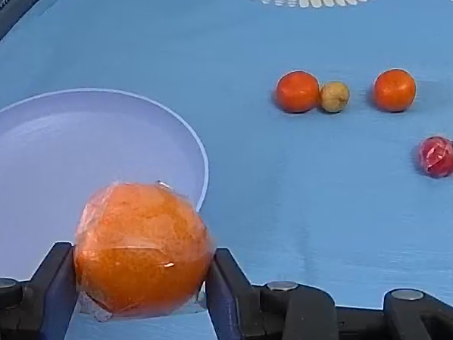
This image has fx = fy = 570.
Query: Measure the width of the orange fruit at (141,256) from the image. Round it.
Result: 0.03 m
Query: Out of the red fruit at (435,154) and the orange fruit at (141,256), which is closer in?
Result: the orange fruit
